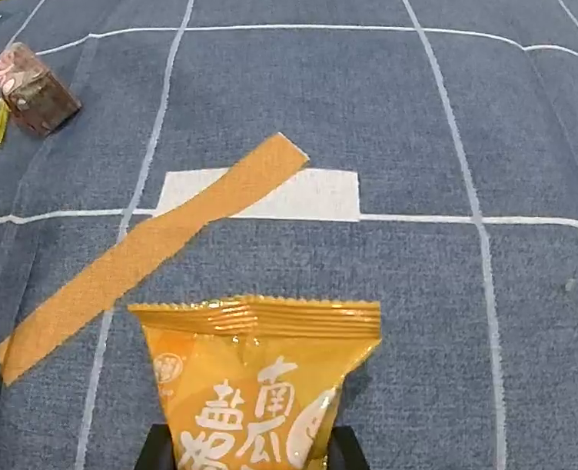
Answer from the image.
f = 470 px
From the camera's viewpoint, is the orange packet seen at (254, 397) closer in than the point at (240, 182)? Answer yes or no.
Yes.

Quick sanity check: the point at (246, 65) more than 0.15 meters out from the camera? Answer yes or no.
Yes.

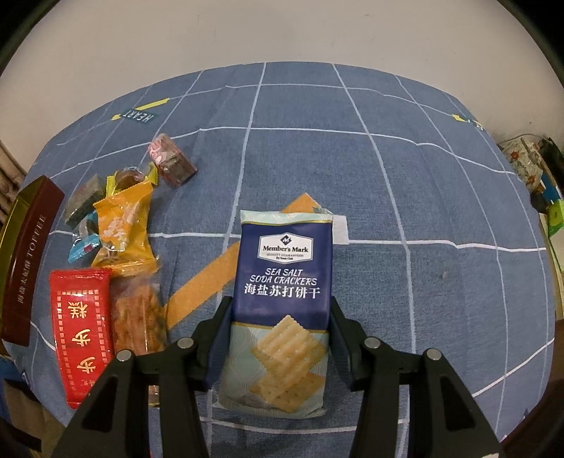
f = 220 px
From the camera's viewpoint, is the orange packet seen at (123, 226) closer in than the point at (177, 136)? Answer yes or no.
Yes.

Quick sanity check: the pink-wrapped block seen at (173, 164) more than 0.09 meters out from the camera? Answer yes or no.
Yes.

